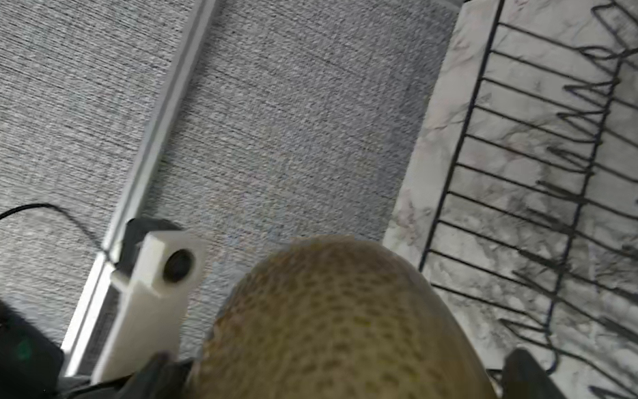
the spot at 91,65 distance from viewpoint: 676 millimeters
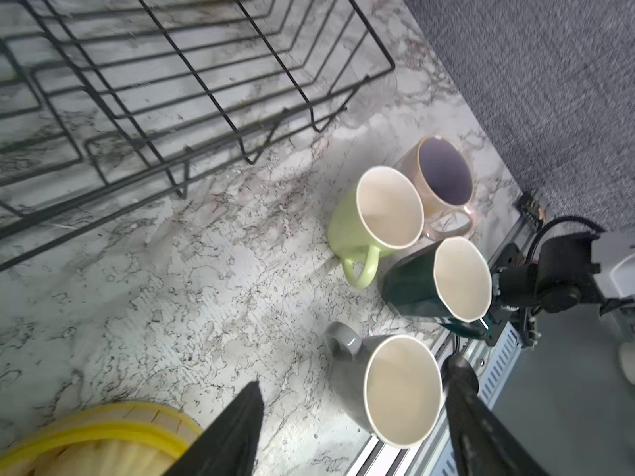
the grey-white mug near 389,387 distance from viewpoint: 257 millimeters
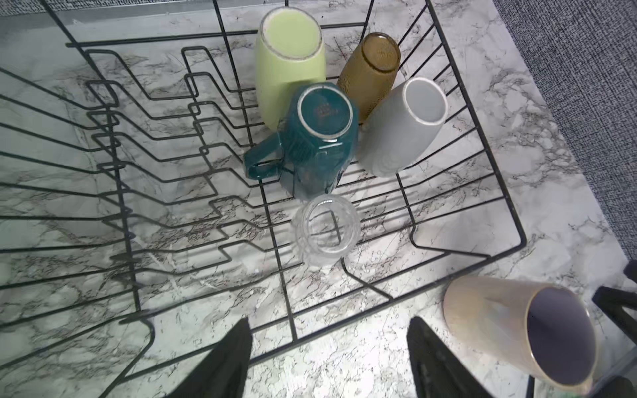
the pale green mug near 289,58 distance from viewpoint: 197 millimeters
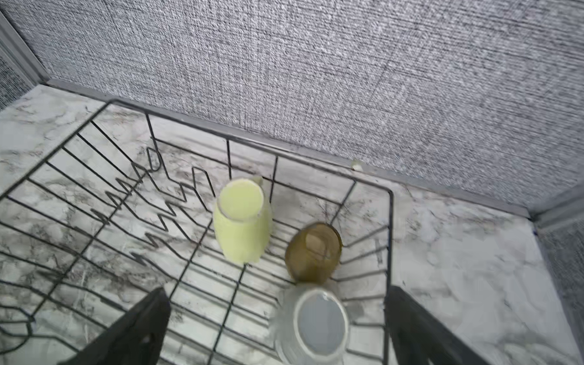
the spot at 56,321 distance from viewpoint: 269 millimeters
